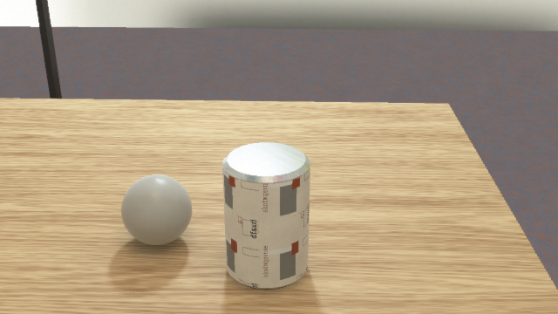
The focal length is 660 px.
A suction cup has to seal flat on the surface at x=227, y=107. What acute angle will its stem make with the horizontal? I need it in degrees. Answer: 90°.
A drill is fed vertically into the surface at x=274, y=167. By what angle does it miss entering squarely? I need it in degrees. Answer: 0°.
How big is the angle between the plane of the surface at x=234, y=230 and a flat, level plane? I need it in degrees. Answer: 90°.
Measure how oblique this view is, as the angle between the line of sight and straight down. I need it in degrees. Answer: 65°.
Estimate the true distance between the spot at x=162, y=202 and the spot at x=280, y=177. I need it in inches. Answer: 5.2 in.
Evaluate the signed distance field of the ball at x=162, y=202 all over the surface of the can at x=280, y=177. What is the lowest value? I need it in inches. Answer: 1.8 in.
